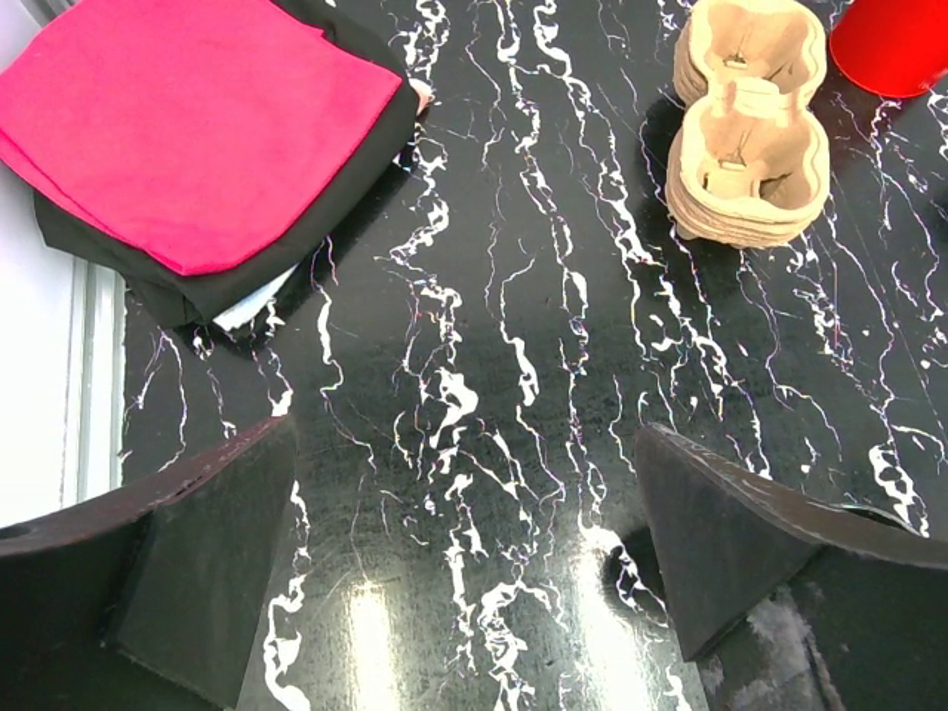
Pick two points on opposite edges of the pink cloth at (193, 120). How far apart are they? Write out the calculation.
Physical size ≈ 23.7 cm
Endpoints: (42, 32), (318, 193)
Size in pixels = √((318 − 42)² + (193 − 32)²) = 320 px
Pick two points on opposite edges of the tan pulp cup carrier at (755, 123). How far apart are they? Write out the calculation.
Physical size ≈ 9.8 cm
Endpoints: (683, 123), (818, 123)
Size in pixels = 818 − 683 = 135 px
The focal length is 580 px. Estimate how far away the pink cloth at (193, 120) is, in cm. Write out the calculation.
Distance from the camera = focal length × physical size / size in pixels = 580 × 23.7 / 320 = 43.0 cm
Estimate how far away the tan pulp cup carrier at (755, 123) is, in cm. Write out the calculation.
Distance from the camera = focal length × physical size / size in pixels = 580 × 9.8 / 135 = 42.1 cm
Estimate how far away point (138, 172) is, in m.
0.41
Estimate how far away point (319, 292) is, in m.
0.44
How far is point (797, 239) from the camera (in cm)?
47.3
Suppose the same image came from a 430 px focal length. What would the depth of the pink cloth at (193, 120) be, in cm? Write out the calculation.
Distance from the camera = focal length × physical size / size in pixels = 430 × 23.7 / 320 = 31.8 cm
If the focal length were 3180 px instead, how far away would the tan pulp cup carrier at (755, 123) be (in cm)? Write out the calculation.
Distance from the camera = focal length × physical size / size in pixels = 3180 × 9.8 / 135 = 230.8 cm
